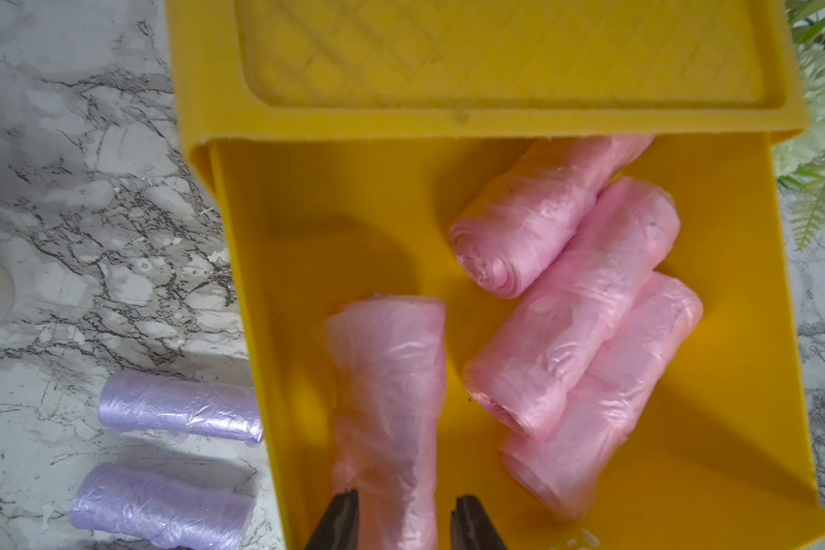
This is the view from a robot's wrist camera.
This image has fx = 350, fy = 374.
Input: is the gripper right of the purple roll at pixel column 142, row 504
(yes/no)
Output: yes
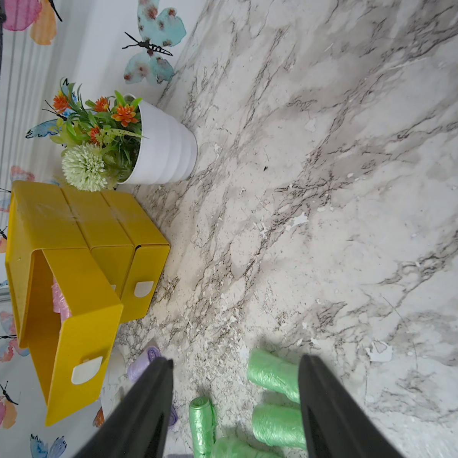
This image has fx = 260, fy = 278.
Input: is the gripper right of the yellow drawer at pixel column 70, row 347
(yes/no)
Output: yes
